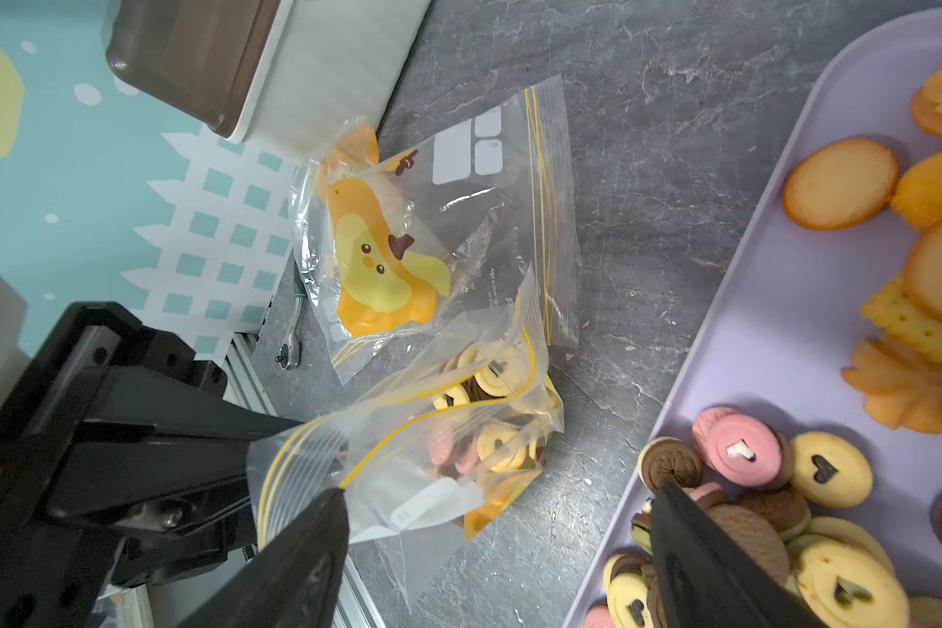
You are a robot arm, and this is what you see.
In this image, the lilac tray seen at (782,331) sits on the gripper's right.
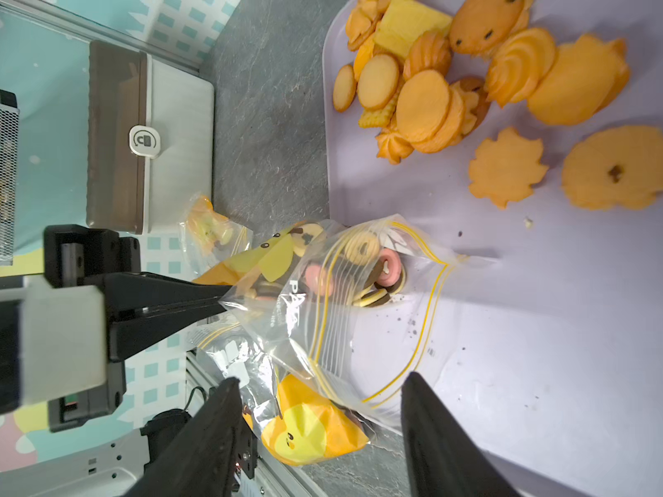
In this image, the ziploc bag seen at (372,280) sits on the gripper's right.
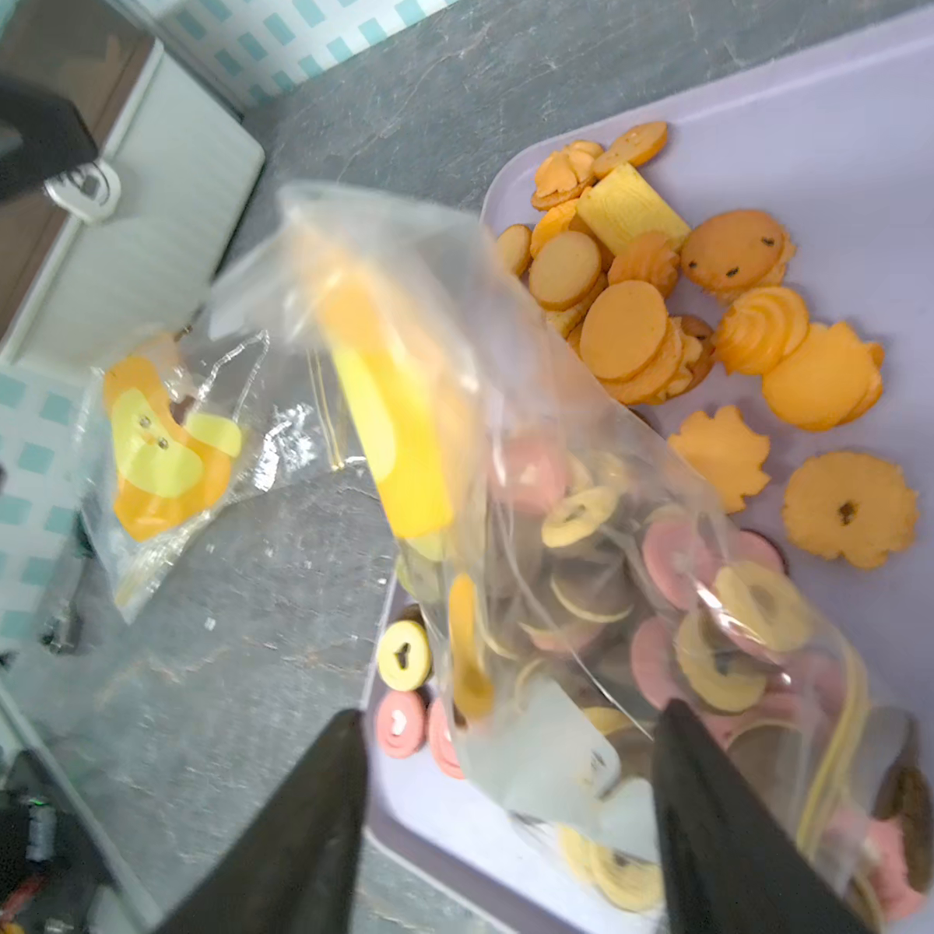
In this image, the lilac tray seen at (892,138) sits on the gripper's right.
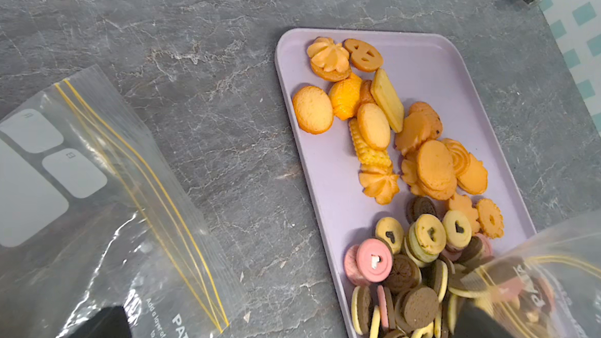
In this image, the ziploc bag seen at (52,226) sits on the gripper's left.
